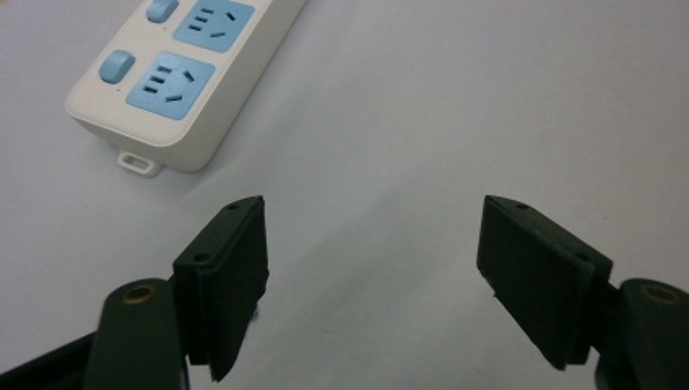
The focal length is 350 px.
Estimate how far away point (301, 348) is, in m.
0.150
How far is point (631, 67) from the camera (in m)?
0.199
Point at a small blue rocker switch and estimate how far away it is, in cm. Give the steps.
Pixel: (117, 67)
Endpoints: (105, 80), (126, 52)
Span in the image = √((126 - 105)² + (80 - 52)²) = 35 px
Real span ≈ 1.7 cm
Distance = focal length · real span / span in the image = 350 · 1.7 / 35 = 17.0 cm
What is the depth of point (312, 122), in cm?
19.3
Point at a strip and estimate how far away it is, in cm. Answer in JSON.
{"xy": [174, 73], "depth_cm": 17.2}
